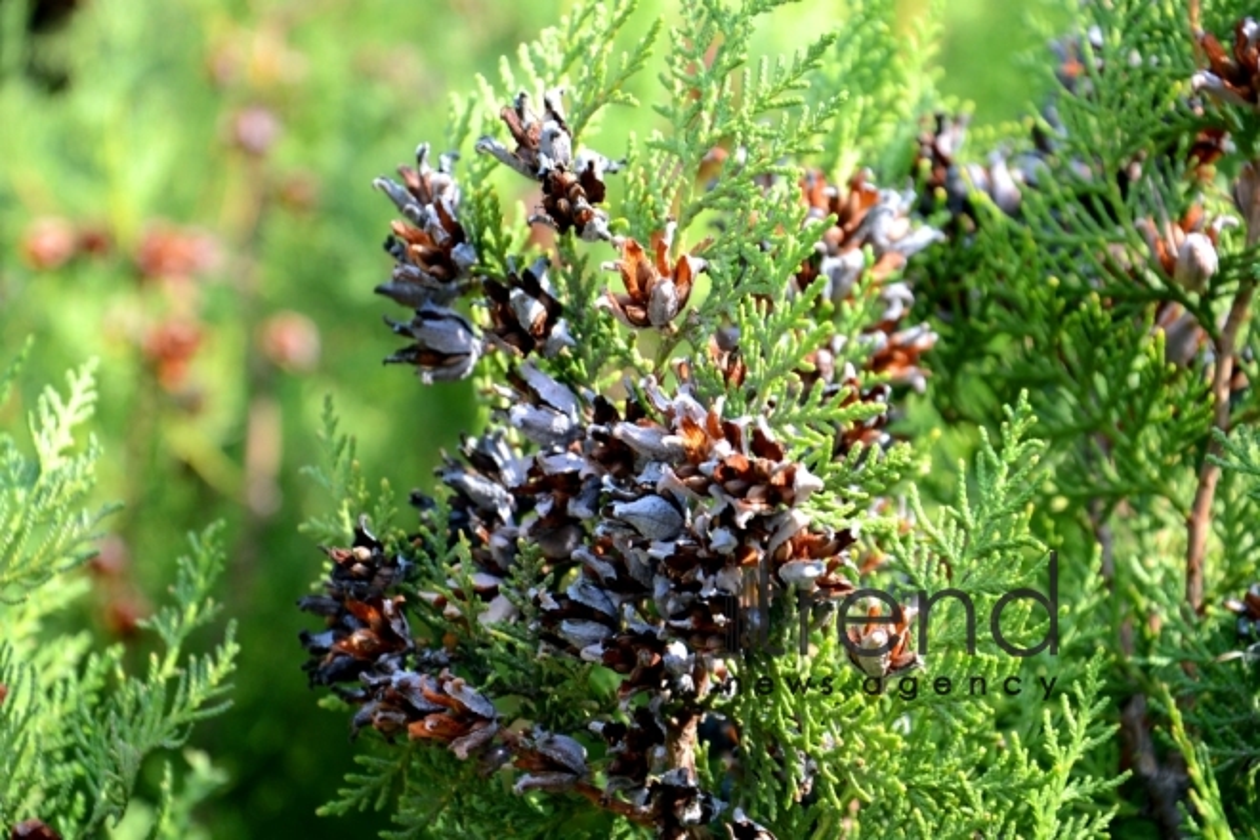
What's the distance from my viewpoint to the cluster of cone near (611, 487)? 335 millimetres
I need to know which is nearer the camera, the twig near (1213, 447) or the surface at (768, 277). the surface at (768, 277)
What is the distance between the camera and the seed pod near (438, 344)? 371 millimetres
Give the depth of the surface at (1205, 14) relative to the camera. 412 millimetres
